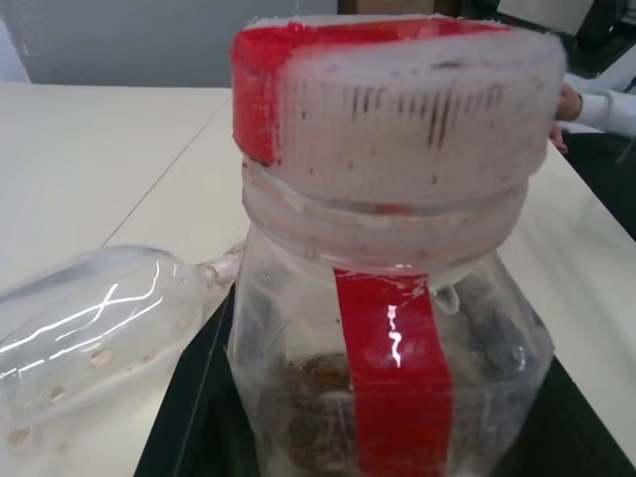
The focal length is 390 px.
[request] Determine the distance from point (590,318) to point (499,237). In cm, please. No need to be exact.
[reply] approx. 20 centimeters
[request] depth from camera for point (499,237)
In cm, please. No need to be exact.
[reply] approx. 7 centimeters
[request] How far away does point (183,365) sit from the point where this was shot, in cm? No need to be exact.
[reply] approx. 6 centimeters
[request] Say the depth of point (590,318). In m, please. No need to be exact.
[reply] approx. 0.23 meters
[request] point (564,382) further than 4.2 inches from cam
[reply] no
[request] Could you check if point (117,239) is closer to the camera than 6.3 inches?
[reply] no
